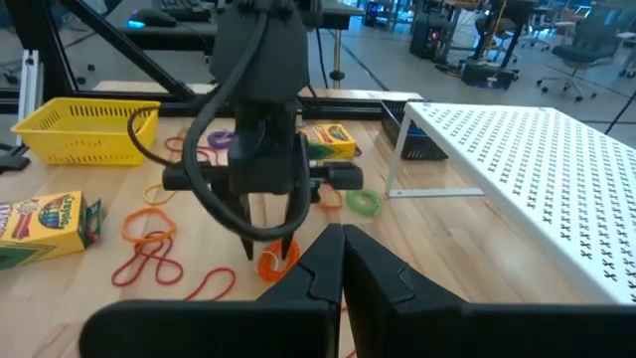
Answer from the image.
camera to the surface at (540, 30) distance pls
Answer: approximately 415.4 centimeters
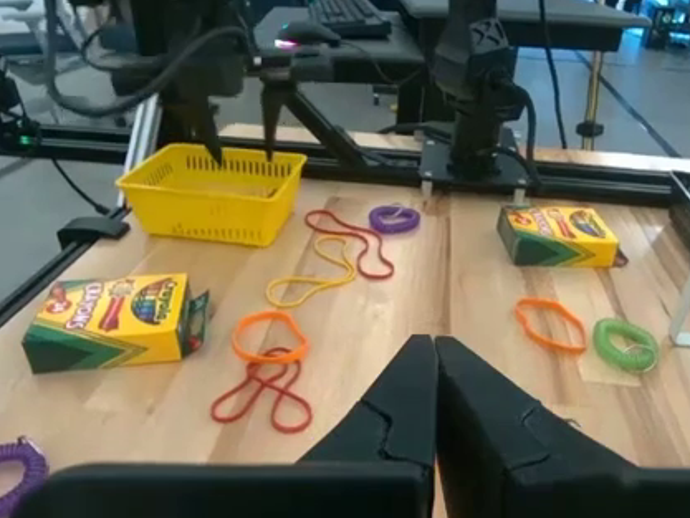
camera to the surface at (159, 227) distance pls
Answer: approximately 52.9 centimeters
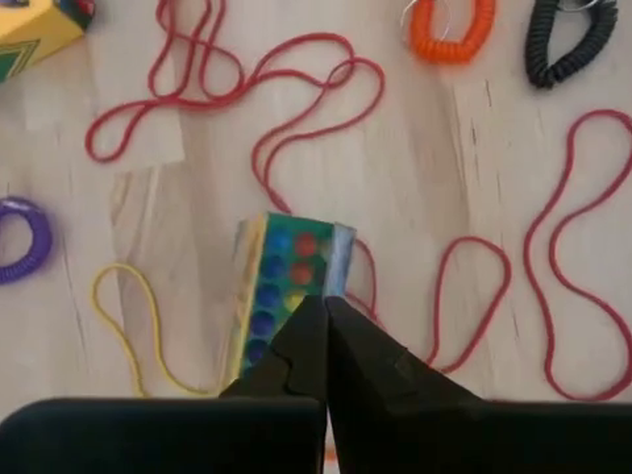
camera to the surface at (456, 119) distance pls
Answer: approximately 21.9 centimeters
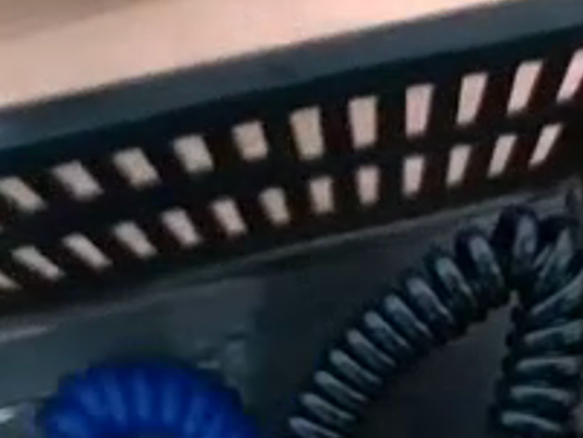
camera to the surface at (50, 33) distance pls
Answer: approximately 17.0 centimeters
